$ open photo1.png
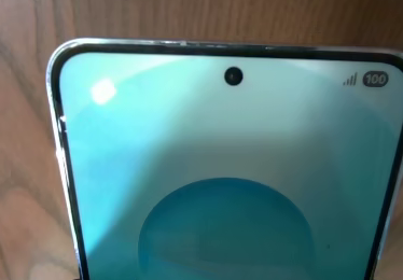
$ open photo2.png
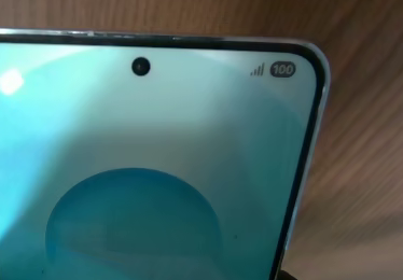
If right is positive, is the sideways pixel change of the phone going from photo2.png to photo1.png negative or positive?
positive

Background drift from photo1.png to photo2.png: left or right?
left

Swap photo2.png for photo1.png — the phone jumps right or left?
right

